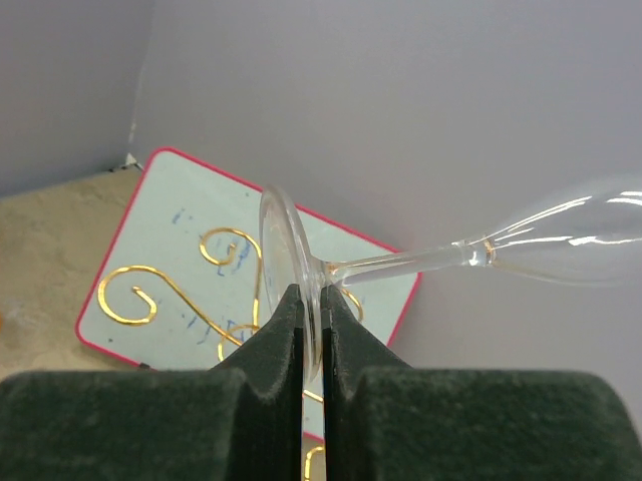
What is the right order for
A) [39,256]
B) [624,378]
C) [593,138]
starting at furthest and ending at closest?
[39,256]
[624,378]
[593,138]

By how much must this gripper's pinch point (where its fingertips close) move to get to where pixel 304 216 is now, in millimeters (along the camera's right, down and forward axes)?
(-21, -51, 468)

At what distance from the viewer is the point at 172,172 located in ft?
1.966

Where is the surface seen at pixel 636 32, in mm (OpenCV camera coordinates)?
(319, -211, 441)

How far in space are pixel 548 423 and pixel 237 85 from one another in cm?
76.8

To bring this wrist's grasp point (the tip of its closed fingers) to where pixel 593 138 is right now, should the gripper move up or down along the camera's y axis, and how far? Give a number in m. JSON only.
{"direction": "up", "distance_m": 0.131}

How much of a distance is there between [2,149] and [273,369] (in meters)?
0.847

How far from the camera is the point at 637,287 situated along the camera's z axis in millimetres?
502

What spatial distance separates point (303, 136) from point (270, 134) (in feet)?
0.218

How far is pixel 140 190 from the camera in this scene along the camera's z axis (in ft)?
1.957

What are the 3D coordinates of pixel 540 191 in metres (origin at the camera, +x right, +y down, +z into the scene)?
(0.266, -0.059, 0.530)

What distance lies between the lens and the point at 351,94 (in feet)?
2.071

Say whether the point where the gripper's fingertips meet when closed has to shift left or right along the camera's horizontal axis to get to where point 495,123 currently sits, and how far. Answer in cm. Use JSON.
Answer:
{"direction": "right", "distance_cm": 21.7}

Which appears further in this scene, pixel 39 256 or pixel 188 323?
pixel 39 256

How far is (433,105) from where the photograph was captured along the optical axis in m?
0.574

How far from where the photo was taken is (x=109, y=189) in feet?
2.812

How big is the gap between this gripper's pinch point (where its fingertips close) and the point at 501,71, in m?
0.481

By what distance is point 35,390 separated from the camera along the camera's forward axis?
0.109ft

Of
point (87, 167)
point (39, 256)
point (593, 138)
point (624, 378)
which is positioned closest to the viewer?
point (593, 138)

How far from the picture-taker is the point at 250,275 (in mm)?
612

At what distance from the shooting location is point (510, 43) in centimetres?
50.6

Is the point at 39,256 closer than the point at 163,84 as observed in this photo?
Yes

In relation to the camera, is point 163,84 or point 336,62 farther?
point 163,84

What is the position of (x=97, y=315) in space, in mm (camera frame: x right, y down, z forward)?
(-309, 103, 597)

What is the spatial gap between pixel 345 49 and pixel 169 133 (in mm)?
419

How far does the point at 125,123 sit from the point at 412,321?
2.273 ft
